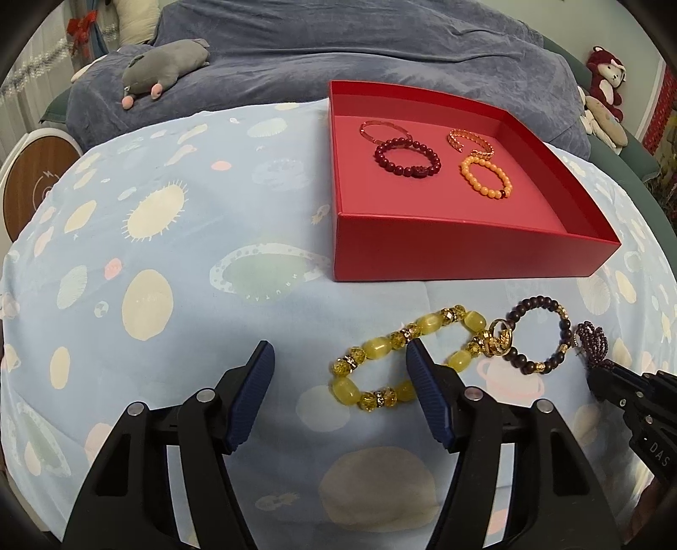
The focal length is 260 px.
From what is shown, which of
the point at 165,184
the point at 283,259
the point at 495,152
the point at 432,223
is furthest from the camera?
the point at 495,152

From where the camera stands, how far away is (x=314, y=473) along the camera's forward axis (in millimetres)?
90

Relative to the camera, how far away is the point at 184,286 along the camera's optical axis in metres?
0.138

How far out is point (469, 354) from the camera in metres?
0.120

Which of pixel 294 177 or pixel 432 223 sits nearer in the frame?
pixel 432 223

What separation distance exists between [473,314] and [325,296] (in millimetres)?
84

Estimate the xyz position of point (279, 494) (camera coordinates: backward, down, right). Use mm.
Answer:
(-82, 97, -26)

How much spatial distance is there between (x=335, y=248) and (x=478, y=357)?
0.097 metres

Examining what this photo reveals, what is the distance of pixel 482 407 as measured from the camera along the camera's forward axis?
0.065 m

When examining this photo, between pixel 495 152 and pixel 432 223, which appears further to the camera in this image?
pixel 495 152

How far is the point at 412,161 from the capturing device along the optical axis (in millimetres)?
221

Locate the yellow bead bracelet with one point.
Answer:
(406,358)

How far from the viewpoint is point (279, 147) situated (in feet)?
0.744

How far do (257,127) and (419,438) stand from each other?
12.65 inches

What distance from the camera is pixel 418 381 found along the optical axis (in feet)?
0.320

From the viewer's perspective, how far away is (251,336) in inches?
4.91

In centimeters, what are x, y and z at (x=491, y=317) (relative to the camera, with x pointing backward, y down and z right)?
(-13.6, 2.6, 9.1)

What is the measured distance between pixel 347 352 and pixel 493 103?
0.969 metres
